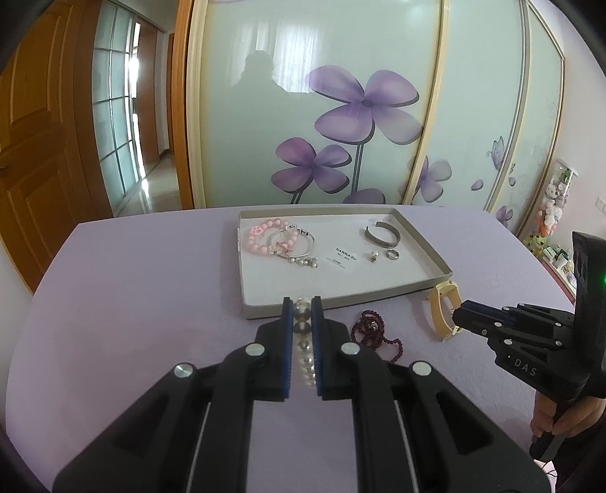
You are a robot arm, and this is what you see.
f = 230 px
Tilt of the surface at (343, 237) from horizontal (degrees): 2
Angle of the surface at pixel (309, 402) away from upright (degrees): 90
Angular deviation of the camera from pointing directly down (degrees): 52
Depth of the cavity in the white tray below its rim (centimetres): 2.5
